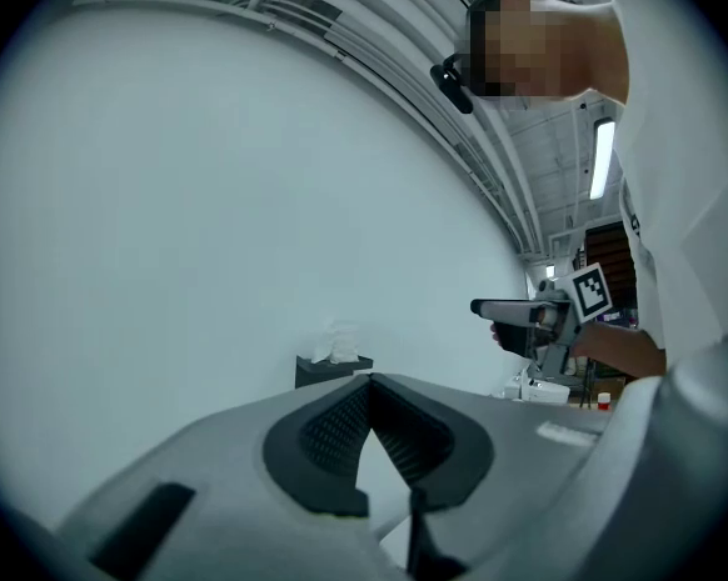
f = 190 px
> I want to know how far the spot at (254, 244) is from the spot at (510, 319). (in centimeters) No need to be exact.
51 centimeters.
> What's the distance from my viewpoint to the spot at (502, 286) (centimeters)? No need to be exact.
180 centimeters.
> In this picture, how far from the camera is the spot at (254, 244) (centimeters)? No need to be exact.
40 centimeters.
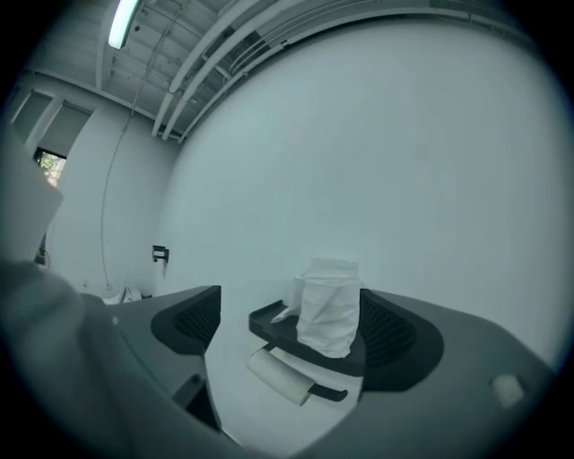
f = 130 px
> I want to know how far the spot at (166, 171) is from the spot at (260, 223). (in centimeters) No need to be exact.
228 centimeters.
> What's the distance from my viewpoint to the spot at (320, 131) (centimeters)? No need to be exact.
28 centimeters.
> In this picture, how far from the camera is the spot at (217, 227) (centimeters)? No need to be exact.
42 centimeters.
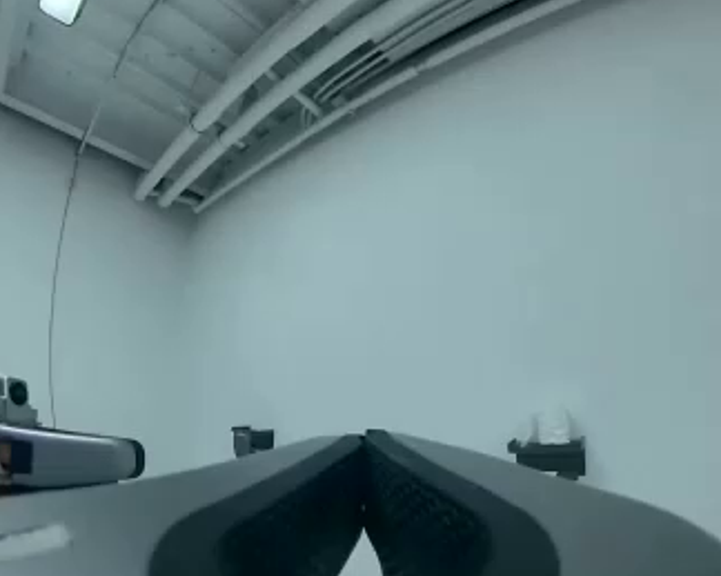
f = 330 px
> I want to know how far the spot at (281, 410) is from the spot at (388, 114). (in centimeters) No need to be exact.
140 centimeters.
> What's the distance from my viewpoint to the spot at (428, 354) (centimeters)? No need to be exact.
102 centimeters.
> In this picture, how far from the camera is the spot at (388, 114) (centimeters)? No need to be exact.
143 centimeters.
